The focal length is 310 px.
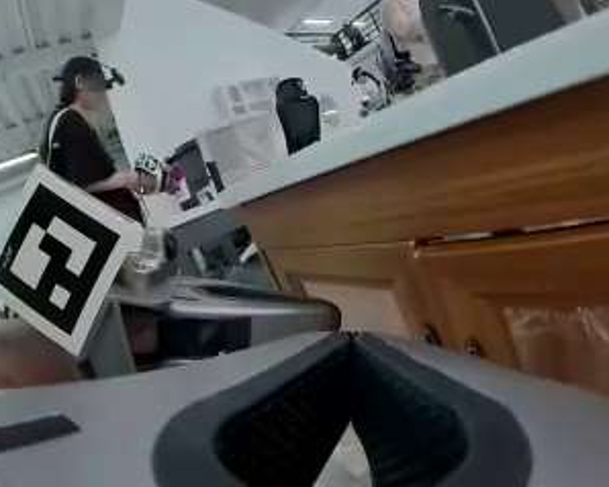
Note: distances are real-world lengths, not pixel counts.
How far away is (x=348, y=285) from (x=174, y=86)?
3730 millimetres

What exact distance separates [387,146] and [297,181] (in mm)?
113

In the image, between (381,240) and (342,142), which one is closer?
(342,142)

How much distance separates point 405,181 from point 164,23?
437.7 cm

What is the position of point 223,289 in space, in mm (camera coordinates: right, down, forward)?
(-50, 29, 194)

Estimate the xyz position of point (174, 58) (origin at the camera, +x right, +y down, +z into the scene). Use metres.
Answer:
(-1.636, -2.139, 3.207)

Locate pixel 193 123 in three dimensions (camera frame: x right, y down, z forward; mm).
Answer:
(-1307, -1321, 3307)

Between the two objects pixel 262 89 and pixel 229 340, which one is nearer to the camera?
pixel 229 340

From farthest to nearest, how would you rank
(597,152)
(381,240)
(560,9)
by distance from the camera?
(560,9)
(381,240)
(597,152)

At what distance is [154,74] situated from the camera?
9.916ft

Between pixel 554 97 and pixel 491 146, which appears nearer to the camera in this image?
pixel 554 97

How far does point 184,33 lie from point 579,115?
4.451 meters

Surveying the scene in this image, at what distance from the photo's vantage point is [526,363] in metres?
0.202

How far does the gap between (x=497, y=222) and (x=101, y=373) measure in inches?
8.97

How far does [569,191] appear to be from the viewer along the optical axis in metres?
0.129

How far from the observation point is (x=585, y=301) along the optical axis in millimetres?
147

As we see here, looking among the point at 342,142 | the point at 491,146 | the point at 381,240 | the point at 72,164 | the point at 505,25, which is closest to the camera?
the point at 491,146

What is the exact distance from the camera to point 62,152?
0.920 meters

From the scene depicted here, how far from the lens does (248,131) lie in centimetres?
179.5

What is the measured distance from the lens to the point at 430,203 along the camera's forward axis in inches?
8.12

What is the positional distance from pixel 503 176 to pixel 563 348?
0.439 ft

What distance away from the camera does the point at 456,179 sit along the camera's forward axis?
18.1 centimetres

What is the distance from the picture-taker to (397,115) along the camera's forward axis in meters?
0.172
